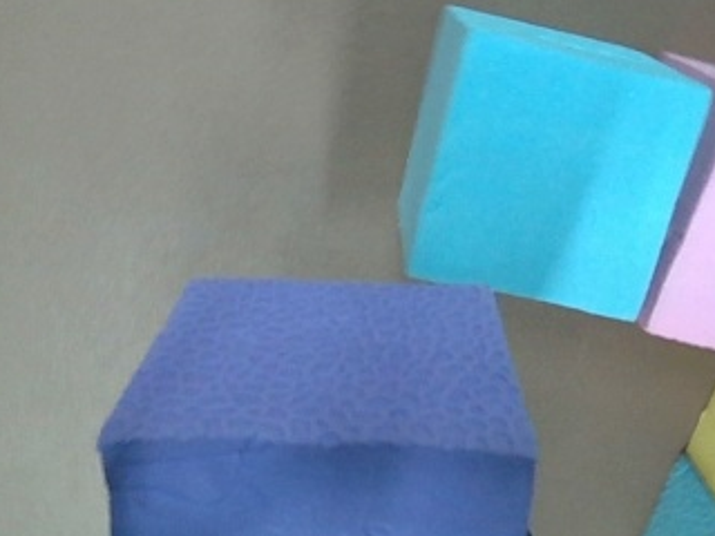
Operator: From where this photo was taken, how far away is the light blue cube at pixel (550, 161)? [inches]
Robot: Depth: 7.6 inches.
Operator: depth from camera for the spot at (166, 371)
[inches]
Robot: About 5.0 inches.
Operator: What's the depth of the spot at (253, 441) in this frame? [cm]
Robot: 11.2 centimeters, roughly.
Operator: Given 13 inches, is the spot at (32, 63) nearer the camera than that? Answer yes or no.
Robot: yes
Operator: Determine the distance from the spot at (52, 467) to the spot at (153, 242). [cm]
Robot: The distance is about 9.0 centimeters.
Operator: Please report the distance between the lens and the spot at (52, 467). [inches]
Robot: Close to 11.7 inches.
